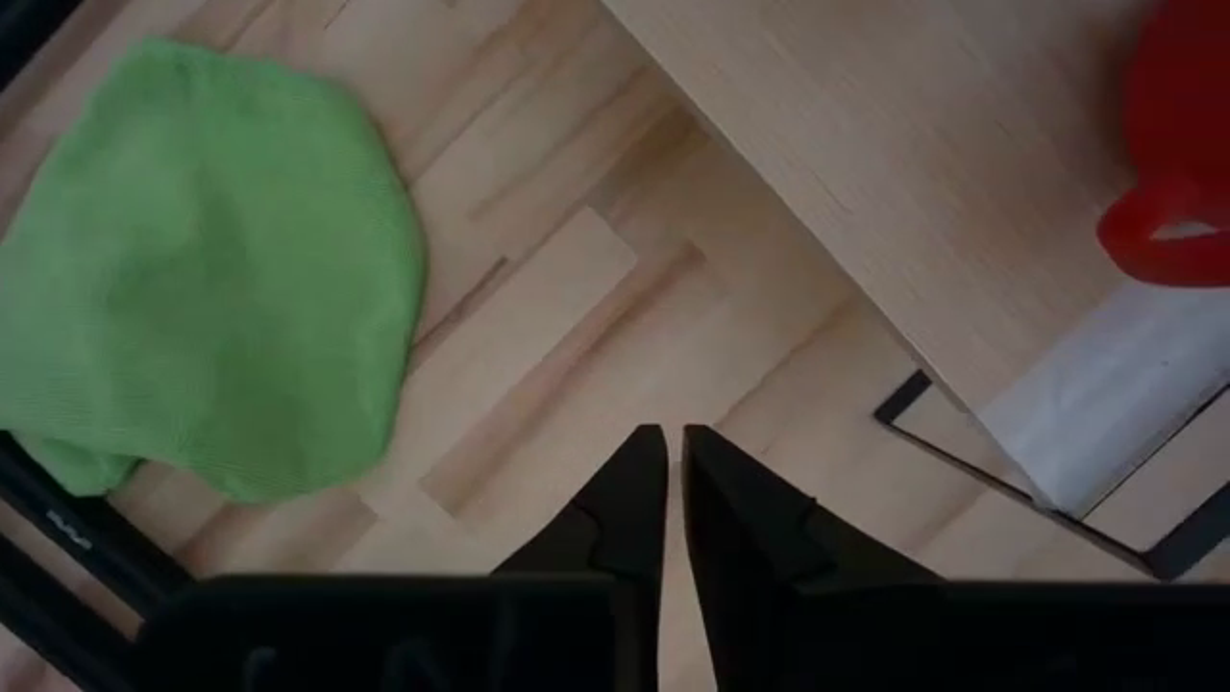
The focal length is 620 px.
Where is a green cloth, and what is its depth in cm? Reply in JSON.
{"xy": [216, 258], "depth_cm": 31.3}
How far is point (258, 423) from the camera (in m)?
0.299
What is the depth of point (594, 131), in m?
0.323
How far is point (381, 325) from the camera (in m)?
0.324
